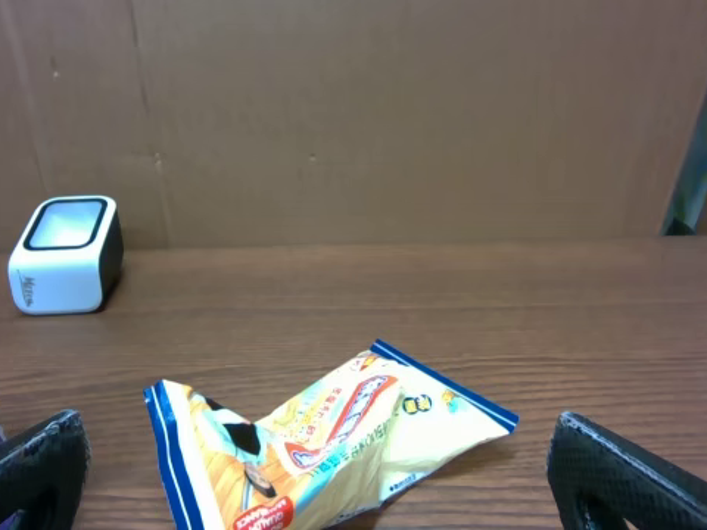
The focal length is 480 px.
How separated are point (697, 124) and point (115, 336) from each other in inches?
28.71

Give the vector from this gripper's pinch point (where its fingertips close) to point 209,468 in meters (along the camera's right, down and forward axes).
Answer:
(-0.061, 0.064, 0.130)

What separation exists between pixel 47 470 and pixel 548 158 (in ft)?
2.146

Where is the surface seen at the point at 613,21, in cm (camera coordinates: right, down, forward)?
(29.6, -27.9, 56.7)

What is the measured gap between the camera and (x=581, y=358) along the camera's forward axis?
1.410ft

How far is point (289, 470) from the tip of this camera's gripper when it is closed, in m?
0.167

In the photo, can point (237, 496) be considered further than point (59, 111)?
No

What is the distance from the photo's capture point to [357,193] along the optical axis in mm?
626

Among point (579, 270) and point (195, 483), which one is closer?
point (195, 483)

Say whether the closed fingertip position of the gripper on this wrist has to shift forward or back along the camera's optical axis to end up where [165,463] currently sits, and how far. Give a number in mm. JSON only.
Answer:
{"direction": "forward", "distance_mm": 140}

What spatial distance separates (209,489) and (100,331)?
0.294 m

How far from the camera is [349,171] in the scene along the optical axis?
0.613 m

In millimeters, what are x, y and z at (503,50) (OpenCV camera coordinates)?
(173, -250, 568)

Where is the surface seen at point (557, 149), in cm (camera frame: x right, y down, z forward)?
(25.8, -14.7, 62.8)

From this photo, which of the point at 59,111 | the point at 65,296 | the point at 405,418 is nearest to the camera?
the point at 405,418

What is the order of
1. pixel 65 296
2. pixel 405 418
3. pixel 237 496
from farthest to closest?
pixel 65 296, pixel 405 418, pixel 237 496

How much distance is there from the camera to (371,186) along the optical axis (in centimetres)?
62.5

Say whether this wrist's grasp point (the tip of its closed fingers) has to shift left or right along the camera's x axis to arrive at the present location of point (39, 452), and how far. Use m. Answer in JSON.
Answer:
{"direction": "left", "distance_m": 0.044}

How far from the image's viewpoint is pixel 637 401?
0.383m

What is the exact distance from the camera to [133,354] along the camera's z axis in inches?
16.29

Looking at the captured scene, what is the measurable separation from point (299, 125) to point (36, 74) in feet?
1.023

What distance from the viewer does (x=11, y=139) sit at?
0.549m

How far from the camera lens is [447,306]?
505 millimetres

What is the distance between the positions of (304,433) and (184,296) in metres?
0.259

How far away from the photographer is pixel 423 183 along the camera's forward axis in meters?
0.630

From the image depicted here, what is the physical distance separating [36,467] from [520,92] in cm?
62.5
